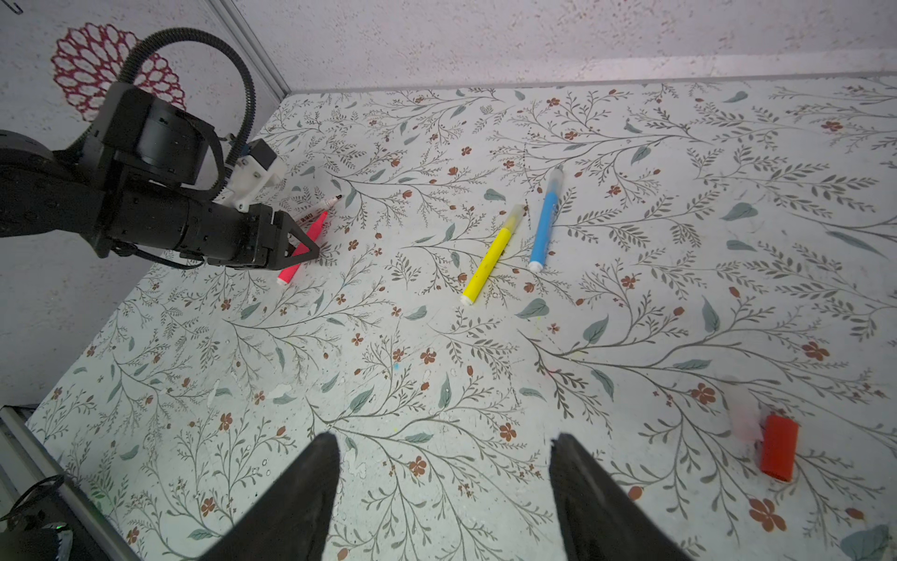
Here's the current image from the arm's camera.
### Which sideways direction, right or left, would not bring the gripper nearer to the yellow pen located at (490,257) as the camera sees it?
left

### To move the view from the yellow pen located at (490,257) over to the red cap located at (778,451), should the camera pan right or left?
right

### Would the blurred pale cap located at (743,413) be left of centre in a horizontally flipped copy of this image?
yes

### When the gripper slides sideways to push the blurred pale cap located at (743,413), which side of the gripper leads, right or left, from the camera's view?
right

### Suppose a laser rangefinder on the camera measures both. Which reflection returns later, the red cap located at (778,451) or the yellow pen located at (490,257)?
the yellow pen

